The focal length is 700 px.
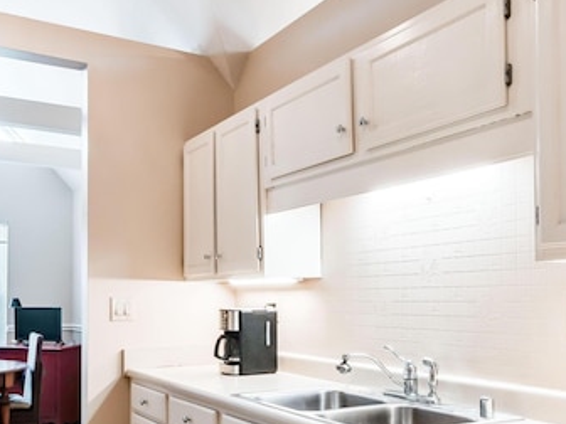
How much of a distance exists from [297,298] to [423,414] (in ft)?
3.48

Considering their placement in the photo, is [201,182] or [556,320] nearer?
[556,320]

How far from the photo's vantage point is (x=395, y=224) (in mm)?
2664

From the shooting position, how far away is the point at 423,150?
2.07 m

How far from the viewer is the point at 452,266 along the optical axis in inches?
94.6

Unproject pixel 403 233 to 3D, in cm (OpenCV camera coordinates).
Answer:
(45, 8, 262)

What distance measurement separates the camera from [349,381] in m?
2.82

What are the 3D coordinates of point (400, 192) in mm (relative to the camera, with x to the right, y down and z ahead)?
(441, -75, 2644)

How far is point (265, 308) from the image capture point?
335 centimetres

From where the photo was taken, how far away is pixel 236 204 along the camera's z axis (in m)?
3.11

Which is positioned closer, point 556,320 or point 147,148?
point 556,320

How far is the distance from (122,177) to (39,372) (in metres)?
2.23

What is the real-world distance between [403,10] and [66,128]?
11.2 ft

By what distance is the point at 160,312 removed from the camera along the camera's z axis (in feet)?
11.6

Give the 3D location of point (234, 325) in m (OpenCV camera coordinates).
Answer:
(-0.22, 0.51, 3.15)

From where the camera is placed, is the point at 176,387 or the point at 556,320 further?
the point at 176,387

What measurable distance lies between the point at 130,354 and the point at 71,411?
3454mm

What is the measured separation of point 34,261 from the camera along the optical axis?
8146mm

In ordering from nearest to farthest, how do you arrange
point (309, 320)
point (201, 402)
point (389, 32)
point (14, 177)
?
point (389, 32) → point (201, 402) → point (309, 320) → point (14, 177)

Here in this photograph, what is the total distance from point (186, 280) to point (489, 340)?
5.82 feet

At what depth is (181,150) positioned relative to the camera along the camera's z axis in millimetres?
3683

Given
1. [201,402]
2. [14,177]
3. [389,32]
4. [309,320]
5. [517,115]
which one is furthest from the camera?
[14,177]

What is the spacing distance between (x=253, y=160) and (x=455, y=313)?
3.57ft
